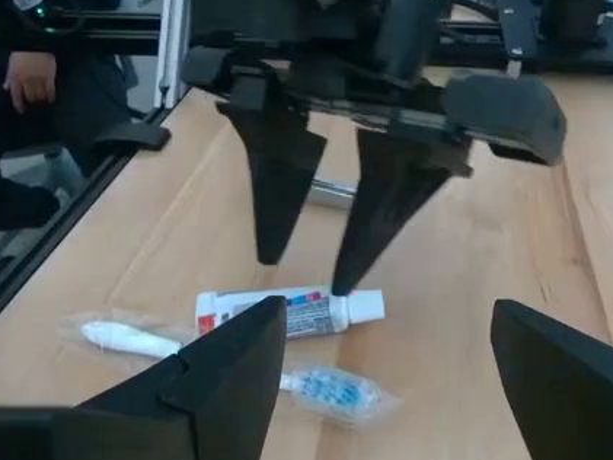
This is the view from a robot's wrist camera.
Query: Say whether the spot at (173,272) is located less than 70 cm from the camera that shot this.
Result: yes
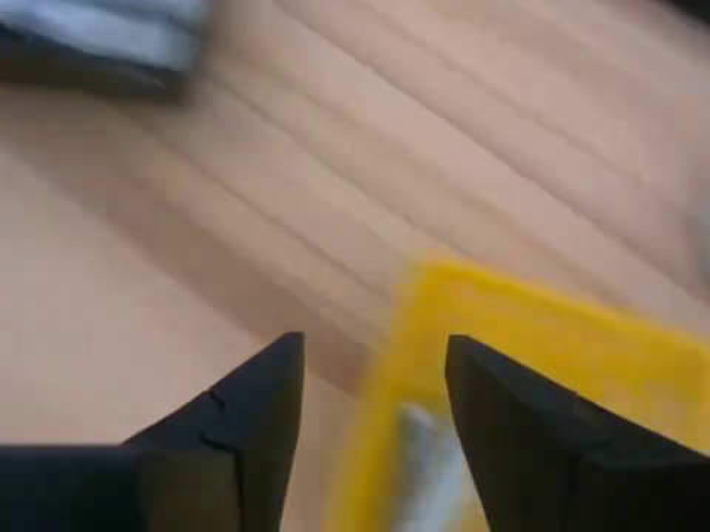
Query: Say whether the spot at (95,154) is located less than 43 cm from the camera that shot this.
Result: yes
